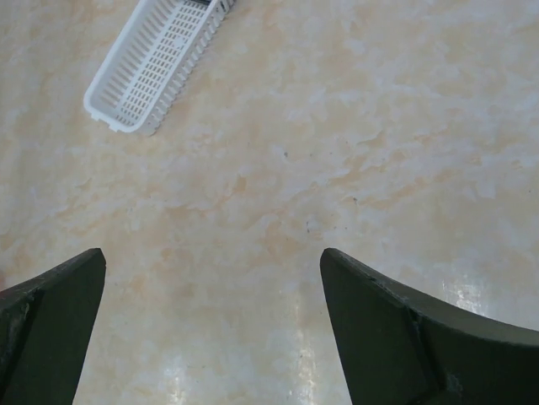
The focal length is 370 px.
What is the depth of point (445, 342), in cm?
6.9
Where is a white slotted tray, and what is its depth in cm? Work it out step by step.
Position in the image: (160, 44)
Opposite edges: (120, 32), (189, 75)
Apparent size = √((189 - 120)² + (75 - 32)²) = 81 px
Real size ≈ 10.4 cm
Distance from the camera = focal length · real size / apparent size = 370 · 10.4 / 81 = 47.5 cm
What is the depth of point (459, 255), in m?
0.302
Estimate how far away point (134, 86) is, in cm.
47.5
